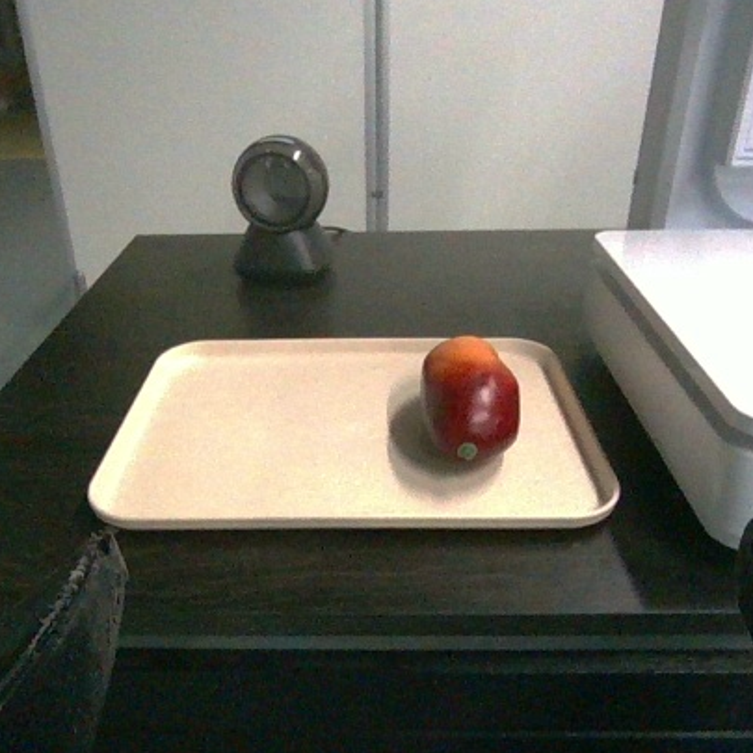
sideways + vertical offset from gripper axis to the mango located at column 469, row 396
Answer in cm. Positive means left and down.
[-5.6, 14.9]
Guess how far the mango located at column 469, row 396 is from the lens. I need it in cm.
43.4
